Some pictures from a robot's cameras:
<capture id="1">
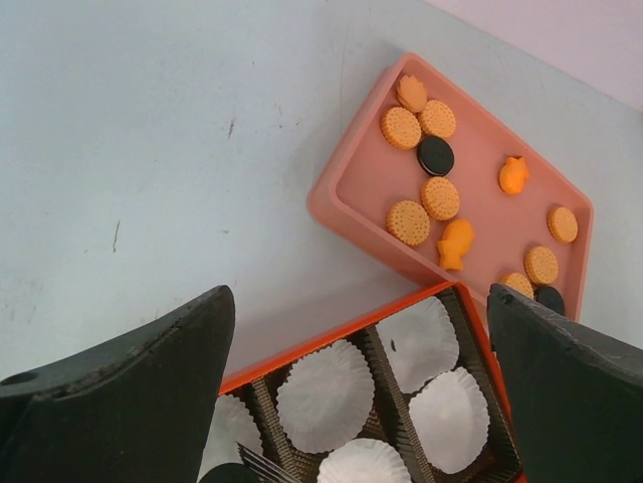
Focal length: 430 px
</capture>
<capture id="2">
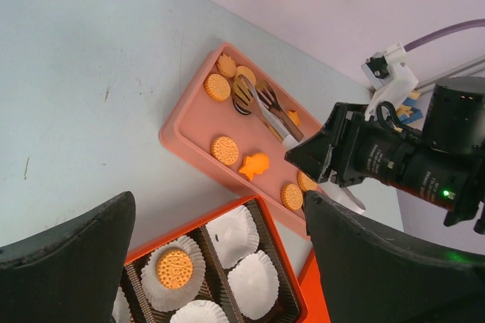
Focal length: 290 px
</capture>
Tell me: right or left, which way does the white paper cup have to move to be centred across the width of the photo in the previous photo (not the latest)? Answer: left
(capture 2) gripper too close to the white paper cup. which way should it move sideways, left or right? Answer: right
